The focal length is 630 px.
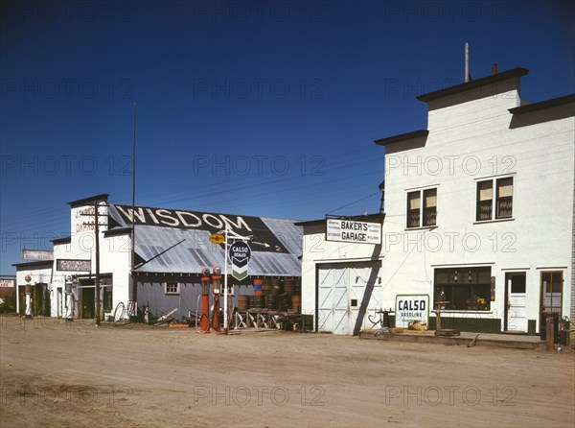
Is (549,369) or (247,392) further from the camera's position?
(549,369)

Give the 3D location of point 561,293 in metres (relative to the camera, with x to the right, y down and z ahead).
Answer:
(9.28, 2.68, 21.50)

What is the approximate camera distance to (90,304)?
48.3 meters

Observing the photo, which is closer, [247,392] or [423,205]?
[247,392]

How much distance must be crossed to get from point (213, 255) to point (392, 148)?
2362cm

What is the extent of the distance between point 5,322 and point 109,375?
3364 cm

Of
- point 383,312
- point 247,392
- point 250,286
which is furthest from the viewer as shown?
point 250,286

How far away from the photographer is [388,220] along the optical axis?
28031 millimetres

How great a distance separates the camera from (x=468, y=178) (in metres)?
24.9

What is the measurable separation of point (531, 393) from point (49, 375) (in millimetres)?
10082

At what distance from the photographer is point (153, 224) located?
1879 inches

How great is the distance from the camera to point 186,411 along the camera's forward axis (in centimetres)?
1003

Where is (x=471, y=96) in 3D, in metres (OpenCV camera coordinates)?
(7.24, -4.61, 24.89)

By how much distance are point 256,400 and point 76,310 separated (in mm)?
40754

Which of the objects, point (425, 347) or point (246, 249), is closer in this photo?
point (425, 347)

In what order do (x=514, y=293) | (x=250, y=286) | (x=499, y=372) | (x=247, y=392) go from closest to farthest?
1. (x=247, y=392)
2. (x=499, y=372)
3. (x=514, y=293)
4. (x=250, y=286)

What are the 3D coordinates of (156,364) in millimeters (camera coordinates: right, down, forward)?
(-3424, 3926, 16594)

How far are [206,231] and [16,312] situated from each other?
2329 cm

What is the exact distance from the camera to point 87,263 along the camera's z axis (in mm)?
46500

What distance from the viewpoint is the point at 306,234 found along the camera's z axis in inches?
1273

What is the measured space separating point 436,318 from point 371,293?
14.0 feet

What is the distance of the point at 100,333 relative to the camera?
102ft

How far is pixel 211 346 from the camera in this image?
73.5 feet
